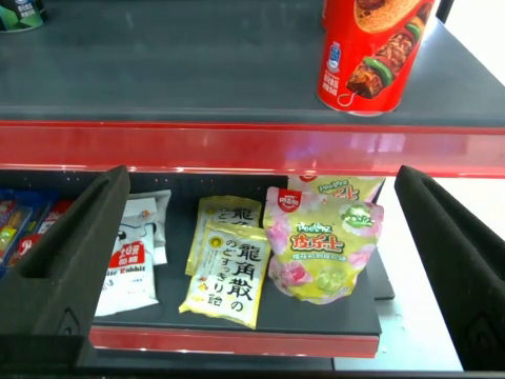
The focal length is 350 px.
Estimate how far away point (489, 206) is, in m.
1.51
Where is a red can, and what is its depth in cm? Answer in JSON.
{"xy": [371, 46], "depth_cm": 22.6}
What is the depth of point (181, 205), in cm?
77.2
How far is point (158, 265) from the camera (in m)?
0.66
